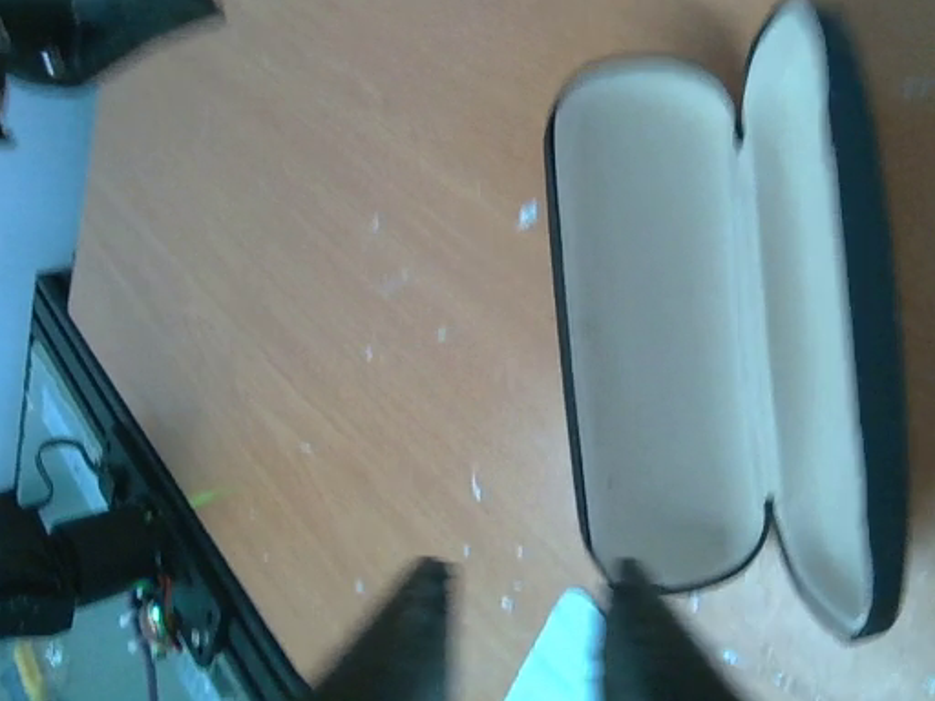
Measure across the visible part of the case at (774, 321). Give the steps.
True span: about 8.8 cm
Opposite edges: (561, 341), (896, 311)
Apparent span = sqrt((896 - 561)^2 + (341 - 311)^2) = 336 px
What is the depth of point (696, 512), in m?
0.219
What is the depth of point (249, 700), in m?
0.467
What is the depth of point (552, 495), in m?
0.287
